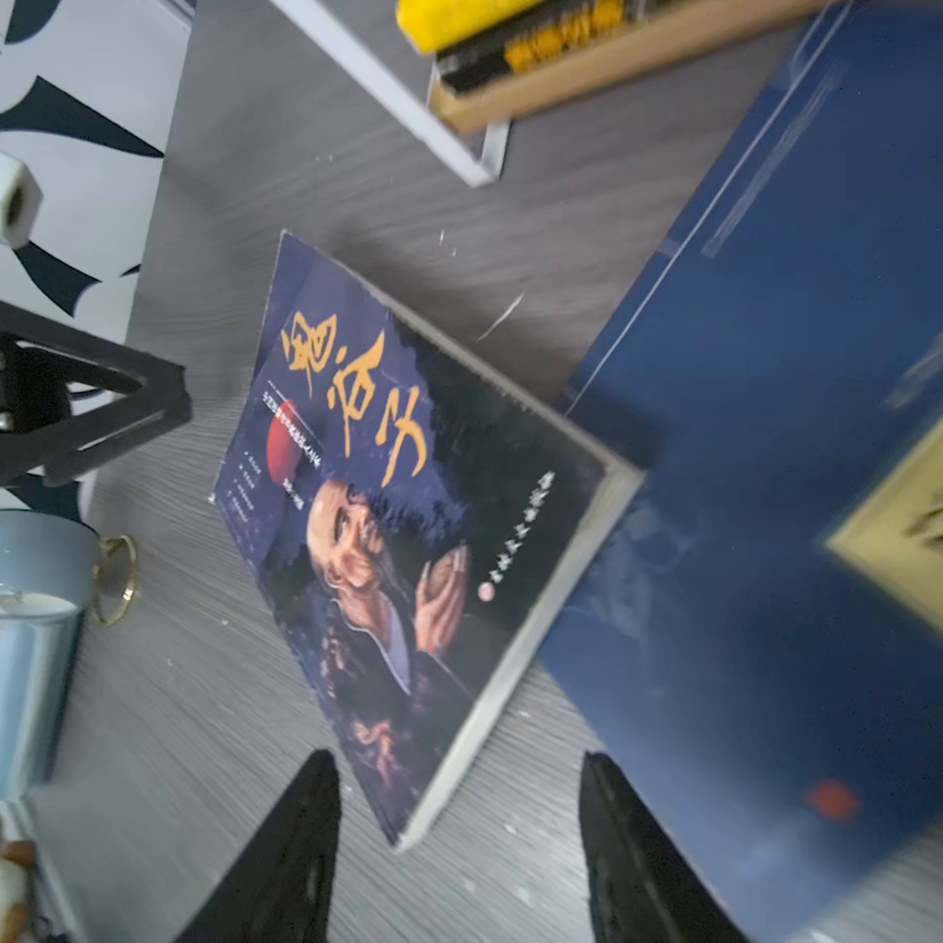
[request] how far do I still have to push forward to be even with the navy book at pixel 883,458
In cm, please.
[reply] Looks like 4.5 cm.
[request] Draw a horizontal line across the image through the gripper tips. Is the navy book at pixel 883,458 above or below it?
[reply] In the image, the navy book at pixel 883,458 is above the gripper tips.
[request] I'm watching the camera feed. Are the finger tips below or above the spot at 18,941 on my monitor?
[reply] In the picture, the finger tips are above the spot at 18,941.
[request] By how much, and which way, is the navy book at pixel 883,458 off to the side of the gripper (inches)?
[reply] Close to 3.6 in right.
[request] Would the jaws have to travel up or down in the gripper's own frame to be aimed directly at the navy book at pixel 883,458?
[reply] You'd move up.
